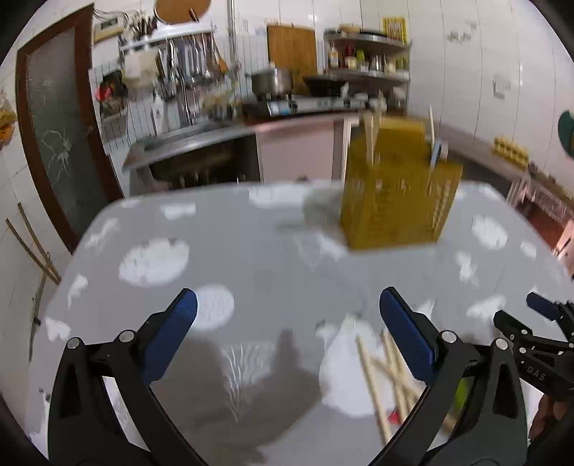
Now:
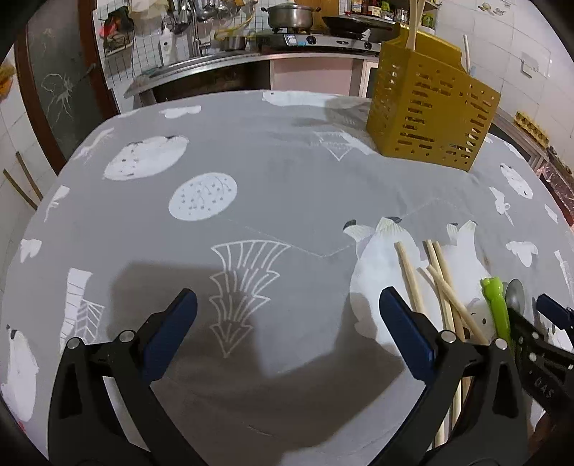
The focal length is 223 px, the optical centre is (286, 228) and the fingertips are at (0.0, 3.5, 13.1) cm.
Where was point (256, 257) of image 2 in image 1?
[252, 356]
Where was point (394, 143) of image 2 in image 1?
[363, 237]
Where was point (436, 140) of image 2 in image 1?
[401, 226]
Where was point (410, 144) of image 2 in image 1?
[377, 235]
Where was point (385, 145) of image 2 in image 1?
[355, 240]
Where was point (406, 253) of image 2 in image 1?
[363, 344]
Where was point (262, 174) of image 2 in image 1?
[252, 285]
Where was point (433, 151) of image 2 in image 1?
[399, 235]
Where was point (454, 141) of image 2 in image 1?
[418, 222]
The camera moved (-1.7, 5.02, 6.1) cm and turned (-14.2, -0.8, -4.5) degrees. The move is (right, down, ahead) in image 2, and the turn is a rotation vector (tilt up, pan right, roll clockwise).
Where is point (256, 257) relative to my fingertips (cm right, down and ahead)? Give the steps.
Match in image 1: (252, 356)
Lens distortion: too large to triangulate
Depth by eye ≈ 14.6 cm
Right of the camera = (x − centre x) × depth ÷ focal length = (256 − 286) × 14.6 ÷ 223 = -2.0 cm
Down from the camera = (y − centre y) × depth ÷ focal length = (257 − 228) × 14.6 ÷ 223 = 1.9 cm
Offset = (right, down, depth) − fingertips = (-2.0, 1.9, 14.6) − (0.0, 3.5, 13.1) = (-2.0, -1.6, 1.5) cm
Would the fingertips close on that exact spot? no
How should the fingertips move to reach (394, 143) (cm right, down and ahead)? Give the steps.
Match in image 1: (363, 237)
Lens distortion: too large to triangulate
Depth by eye ≈ 21.5 cm
Right of the camera ≈ 12.1 cm
Down from the camera ≈ -9.5 cm
Offset = (right, down, depth) − fingertips = (12.1, -9.5, 21.5) − (0.0, 3.5, 13.1) = (12.1, -13.0, 8.4) cm
Would the fingertips close on that exact spot? no
